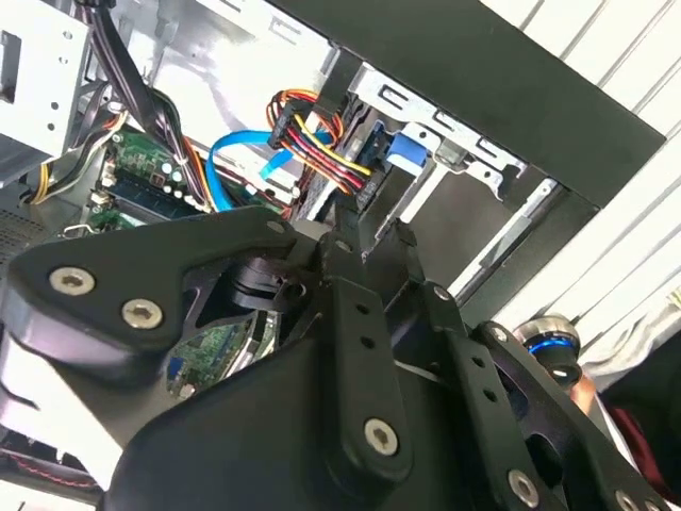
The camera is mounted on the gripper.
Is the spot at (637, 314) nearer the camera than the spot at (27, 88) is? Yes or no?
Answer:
no
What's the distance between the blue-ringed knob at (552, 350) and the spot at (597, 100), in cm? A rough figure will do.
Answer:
33
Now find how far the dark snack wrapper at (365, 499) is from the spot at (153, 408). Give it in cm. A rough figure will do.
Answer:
not visible
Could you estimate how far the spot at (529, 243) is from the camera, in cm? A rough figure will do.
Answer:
19
